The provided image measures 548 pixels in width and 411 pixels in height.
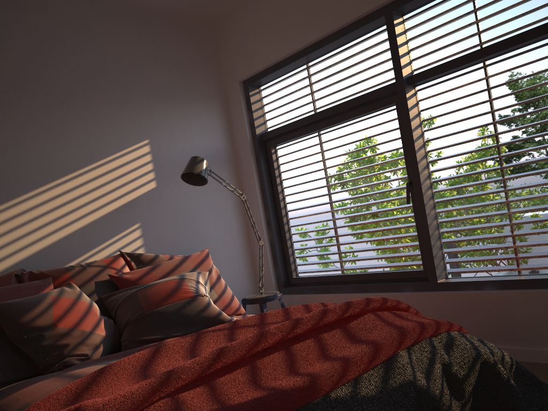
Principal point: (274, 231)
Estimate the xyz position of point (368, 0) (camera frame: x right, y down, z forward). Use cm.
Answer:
(64, -155, 319)

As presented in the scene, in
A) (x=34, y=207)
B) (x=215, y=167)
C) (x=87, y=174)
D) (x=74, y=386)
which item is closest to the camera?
(x=74, y=386)

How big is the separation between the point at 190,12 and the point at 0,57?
1.58 m

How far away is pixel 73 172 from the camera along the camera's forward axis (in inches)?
130

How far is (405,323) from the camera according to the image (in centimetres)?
203

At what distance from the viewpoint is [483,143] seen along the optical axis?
2.95 m

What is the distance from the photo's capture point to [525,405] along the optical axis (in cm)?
204

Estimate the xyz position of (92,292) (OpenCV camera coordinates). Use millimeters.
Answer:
(-1096, 371, 2859)

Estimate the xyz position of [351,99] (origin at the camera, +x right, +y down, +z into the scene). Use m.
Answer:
(0.58, -0.98, 3.52)

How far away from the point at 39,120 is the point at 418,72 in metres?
2.57

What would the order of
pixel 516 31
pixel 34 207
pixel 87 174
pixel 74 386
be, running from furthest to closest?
1. pixel 87 174
2. pixel 34 207
3. pixel 516 31
4. pixel 74 386

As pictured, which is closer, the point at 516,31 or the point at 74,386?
the point at 74,386

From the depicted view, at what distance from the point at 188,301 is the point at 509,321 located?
1.88m

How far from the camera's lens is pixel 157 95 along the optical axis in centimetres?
383

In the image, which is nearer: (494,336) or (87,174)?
(494,336)

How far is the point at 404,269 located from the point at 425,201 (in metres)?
0.57

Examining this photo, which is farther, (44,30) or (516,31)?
(44,30)

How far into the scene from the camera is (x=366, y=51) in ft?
11.3

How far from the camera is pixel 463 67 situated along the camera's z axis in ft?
9.67

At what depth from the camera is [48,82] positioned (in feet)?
10.7

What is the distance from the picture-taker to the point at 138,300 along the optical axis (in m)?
2.62

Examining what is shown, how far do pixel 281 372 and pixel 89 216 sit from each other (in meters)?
2.24

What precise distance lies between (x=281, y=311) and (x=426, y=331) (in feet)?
2.16
